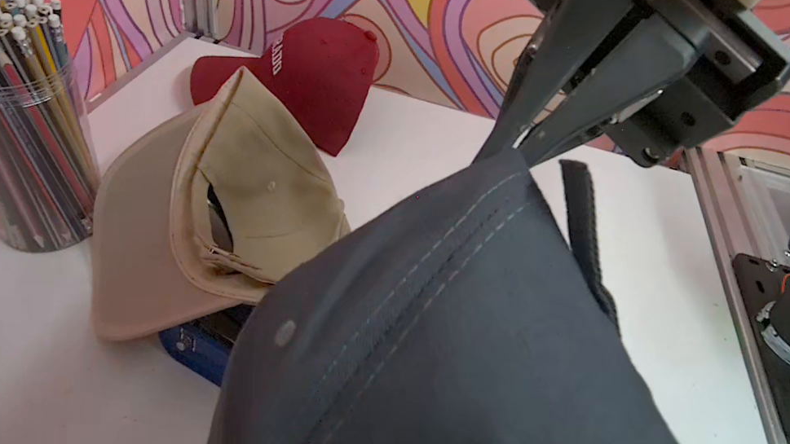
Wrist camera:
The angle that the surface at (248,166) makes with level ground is 74 degrees.
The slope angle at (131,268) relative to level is 34 degrees.
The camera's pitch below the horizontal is 42 degrees.
